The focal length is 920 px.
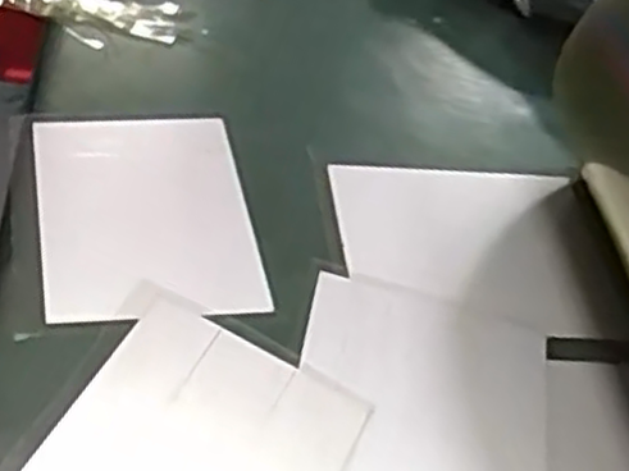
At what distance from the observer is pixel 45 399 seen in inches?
11.28

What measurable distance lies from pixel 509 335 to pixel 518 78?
0.151 metres

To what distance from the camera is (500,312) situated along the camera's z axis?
0.347 metres

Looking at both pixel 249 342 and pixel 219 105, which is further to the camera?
pixel 219 105

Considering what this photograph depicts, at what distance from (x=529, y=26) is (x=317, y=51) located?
4.34 inches

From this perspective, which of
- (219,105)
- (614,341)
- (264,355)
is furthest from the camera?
(219,105)

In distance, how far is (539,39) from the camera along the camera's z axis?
0.467 meters

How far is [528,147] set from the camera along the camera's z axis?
408 millimetres

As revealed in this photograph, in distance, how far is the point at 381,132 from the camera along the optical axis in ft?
1.310

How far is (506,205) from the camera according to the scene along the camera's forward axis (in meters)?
0.387

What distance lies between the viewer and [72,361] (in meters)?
0.298

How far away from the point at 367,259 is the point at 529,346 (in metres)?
0.062

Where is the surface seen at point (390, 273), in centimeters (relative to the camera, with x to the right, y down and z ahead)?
(2.6, 1.3, 35.0)

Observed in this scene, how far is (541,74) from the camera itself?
449 mm

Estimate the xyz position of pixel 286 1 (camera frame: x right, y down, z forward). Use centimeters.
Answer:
(-1.4, -11.6, 45.9)

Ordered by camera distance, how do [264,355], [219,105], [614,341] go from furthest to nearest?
[219,105] > [614,341] > [264,355]

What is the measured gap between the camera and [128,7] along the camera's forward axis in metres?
0.431

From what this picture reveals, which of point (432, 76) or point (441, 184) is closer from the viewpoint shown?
point (441, 184)

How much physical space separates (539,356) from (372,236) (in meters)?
0.071

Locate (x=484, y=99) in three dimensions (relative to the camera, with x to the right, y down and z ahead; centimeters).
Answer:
(7.3, -6.1, 42.9)

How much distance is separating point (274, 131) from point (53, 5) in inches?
4.91

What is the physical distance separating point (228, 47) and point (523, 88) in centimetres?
13.5
